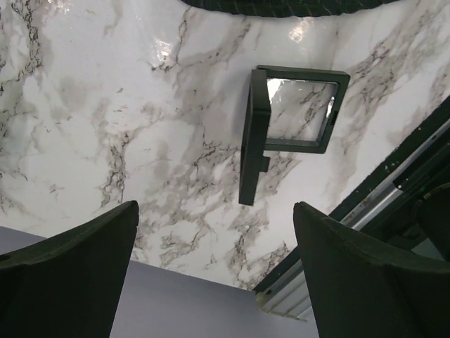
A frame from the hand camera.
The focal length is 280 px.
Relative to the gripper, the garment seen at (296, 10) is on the right.
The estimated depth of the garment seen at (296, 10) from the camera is 17.7 centimeters.
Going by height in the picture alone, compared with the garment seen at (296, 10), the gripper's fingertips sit lower.
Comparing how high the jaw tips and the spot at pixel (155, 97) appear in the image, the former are lower.
